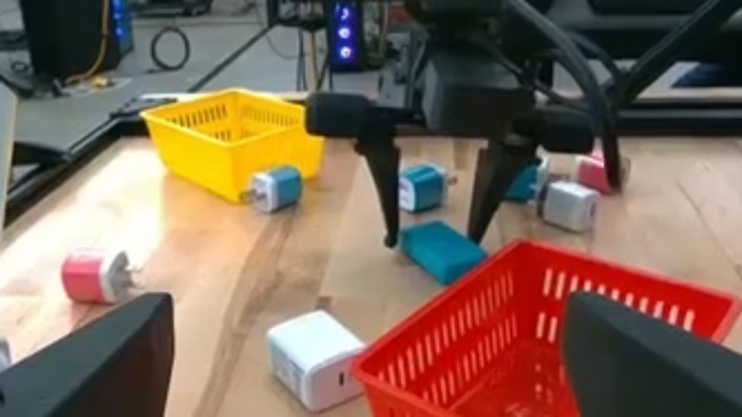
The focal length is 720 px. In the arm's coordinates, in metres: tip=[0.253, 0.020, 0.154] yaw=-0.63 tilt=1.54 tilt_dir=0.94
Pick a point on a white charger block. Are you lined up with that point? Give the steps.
White charger block: at (313, 344)
Spot straight below the gripper: below the image
Gap right in the image ≈ -0.017 m
Gap up in the image ≈ 0.215 m
Image right, in the arm's axes = (cos(yaw), sin(yaw)) = (cos(-0.63), sin(-0.63)) = (0.808, -0.589)
Image up, in the arm's axes = (-sin(yaw), cos(yaw)) = (0.589, 0.808)
Move = gap right × image right + gap up × image up = -0.017 × (0.808, -0.589) + 0.215 × (0.589, 0.808) = (0.113, 0.184) m
New position = tip + move = (0.253, 0.020) + (0.113, 0.184) = (0.366, 0.204) m
Distance to move = √(0.113² + 0.184²) = 0.216 m
Lined up (within 0.02 m)? 0.216 ≥ 0.02, so no
